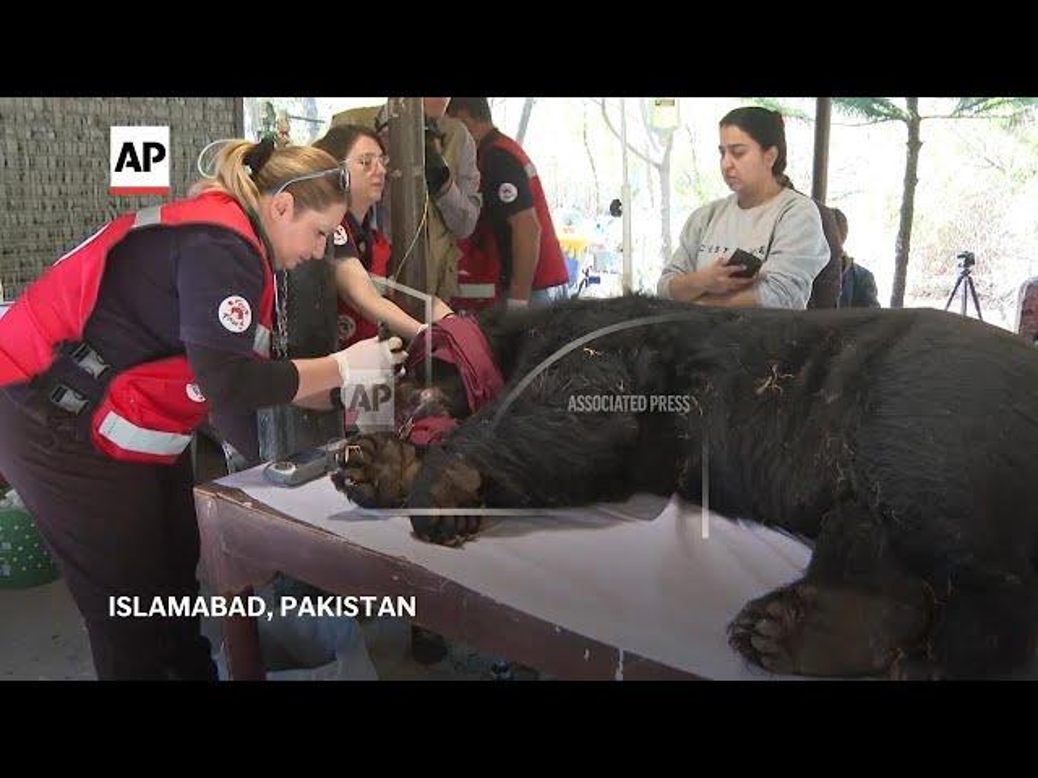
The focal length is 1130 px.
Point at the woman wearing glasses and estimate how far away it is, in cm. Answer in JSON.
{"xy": [364, 240], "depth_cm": 366.3}
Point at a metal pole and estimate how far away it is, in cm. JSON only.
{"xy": [407, 200], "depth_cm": 363.1}
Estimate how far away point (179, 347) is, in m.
3.66
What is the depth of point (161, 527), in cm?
391.5
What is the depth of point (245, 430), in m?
3.86
